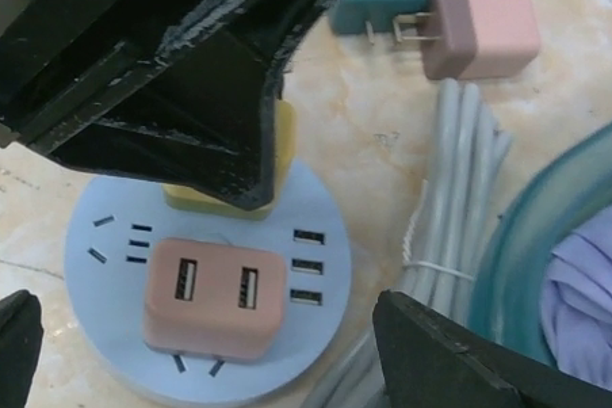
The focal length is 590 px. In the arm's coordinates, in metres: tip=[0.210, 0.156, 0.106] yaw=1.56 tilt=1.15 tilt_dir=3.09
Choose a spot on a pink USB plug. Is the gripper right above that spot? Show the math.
Pink USB plug: at (215, 285)
Where the gripper would land: (207, 313)
Error right in the picture ~ 0.003 m
Error up in the picture ~ 0.008 m
Picture right, in the arm's axes = (cos(yaw), sin(yaw)) = (cos(1.56), sin(1.56)) = (0.011, 1.000)
Picture up, in the arm's axes = (-sin(yaw), cos(yaw)) = (-1.000, 0.011)
Move = error right * picture right + error up * picture up = 0.003 * (0.011, 1.000) + 0.008 * (-1.000, 0.011) = (-0.008, 0.003) m
Target = tip + move = (0.210, 0.156) + (-0.008, 0.003) = (0.202, 0.159) m
Distance to move = sqrt((-0.008)**2 + 0.003**2) = 0.009 m
Lined up (within 0.02 m)? 0.009 < 0.02, so yes
